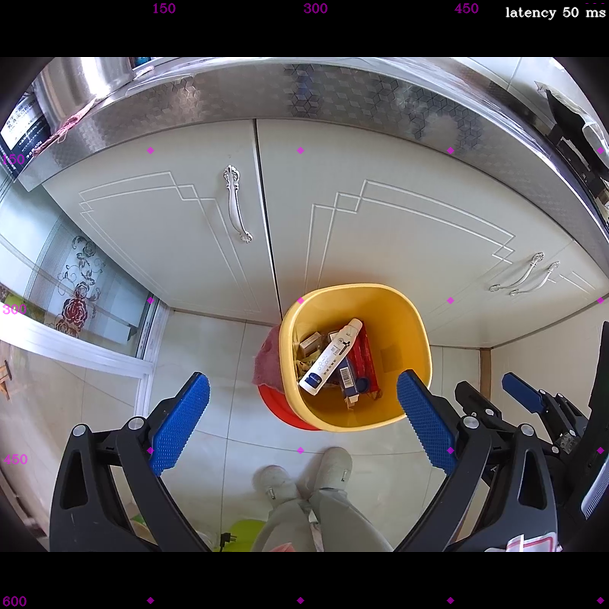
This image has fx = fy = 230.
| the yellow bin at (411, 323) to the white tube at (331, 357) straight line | 0.159 m |
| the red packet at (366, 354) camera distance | 0.441 m |
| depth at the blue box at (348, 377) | 0.398 m |
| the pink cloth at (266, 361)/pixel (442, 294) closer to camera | pixel (442, 294) |
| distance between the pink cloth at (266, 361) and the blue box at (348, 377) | 0.209 m |
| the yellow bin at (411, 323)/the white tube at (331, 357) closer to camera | the yellow bin |
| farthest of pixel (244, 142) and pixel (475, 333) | pixel (475, 333) |
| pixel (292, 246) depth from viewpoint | 0.330 m |
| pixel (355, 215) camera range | 0.248 m |
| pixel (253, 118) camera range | 0.138 m |
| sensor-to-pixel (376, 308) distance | 0.397 m |
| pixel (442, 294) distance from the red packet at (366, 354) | 0.189 m |
